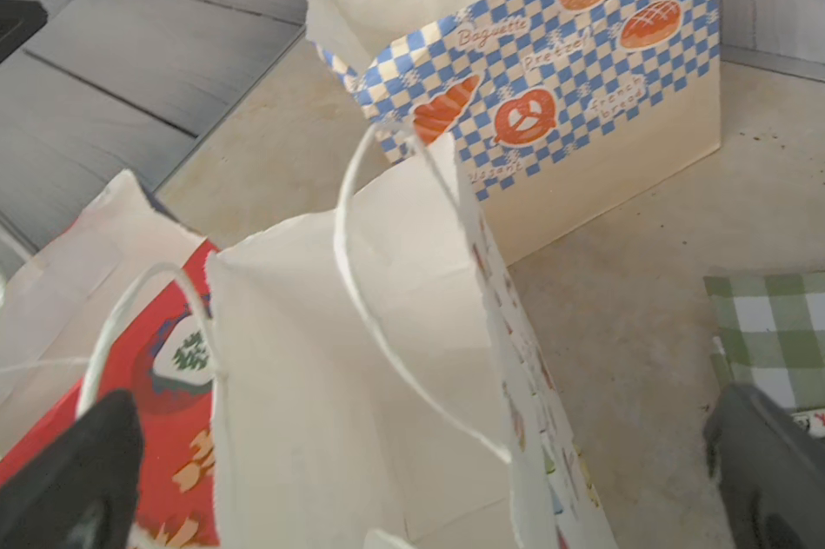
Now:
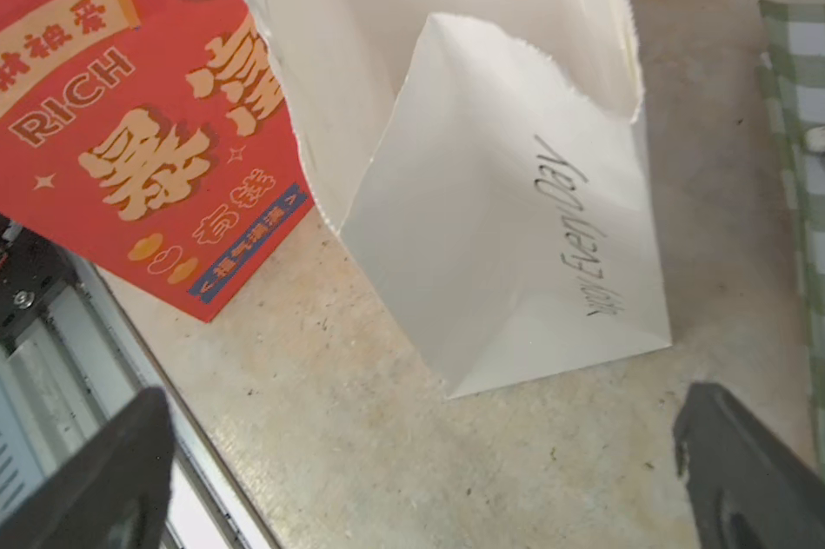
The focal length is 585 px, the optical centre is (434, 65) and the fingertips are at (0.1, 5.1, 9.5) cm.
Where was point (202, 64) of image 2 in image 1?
[188, 460]
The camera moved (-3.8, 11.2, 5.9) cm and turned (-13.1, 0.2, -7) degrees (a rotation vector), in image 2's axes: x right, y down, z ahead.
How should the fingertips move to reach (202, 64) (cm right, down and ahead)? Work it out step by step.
In image 1: (188, 460)
Lens distortion: small, but non-square pixels can throw off triangulation
Depth by eye: about 31.6 cm
Right of the camera = (x - centre x) * depth / focal length = (202 - 434) * 31.6 / 585 = -12.5 cm
Down from the camera = (y - centre y) * depth / focal length = (64 - 65) * 31.6 / 585 = -0.1 cm
From the fingertips = (right, down, depth) - fingertips = (-12.5, -0.1, 31.6) - (0.1, 5.1, 9.5) = (-12.6, -5.2, 22.1) cm
Between the fingers? no
